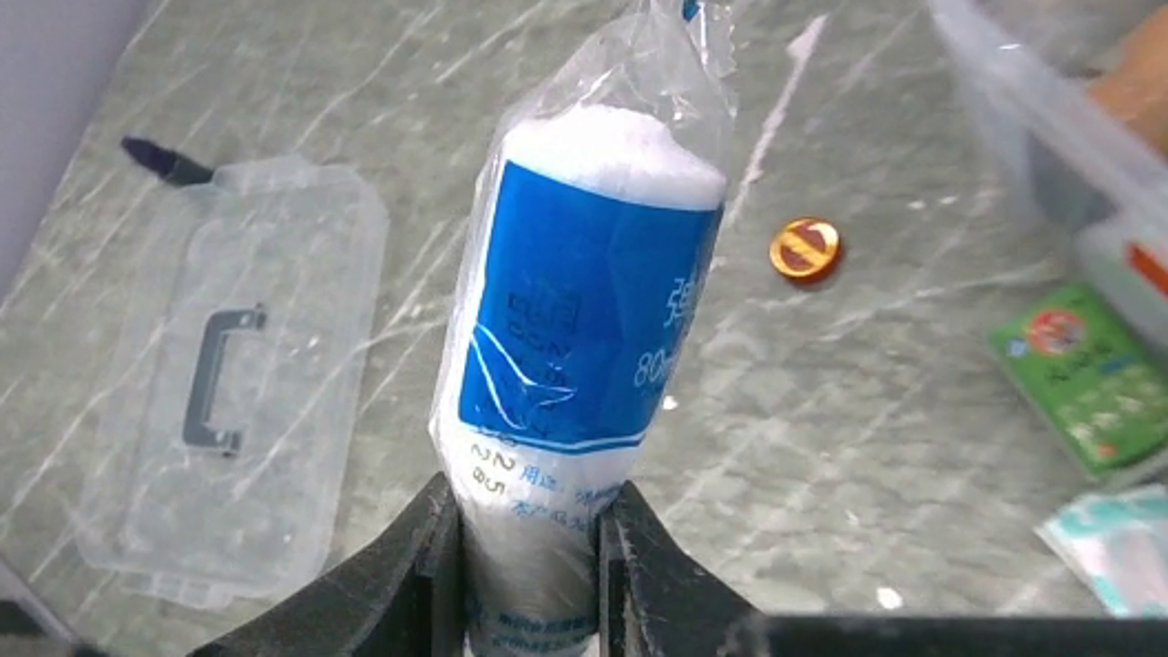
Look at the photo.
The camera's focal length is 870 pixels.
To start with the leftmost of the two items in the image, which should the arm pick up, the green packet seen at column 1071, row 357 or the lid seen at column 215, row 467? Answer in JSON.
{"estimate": "the lid"}

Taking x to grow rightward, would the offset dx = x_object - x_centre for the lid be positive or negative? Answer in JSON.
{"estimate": "negative"}

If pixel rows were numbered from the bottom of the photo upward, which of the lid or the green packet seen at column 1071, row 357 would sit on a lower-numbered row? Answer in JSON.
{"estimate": "the lid"}

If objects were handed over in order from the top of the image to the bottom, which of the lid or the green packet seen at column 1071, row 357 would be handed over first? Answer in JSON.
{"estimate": "the green packet"}

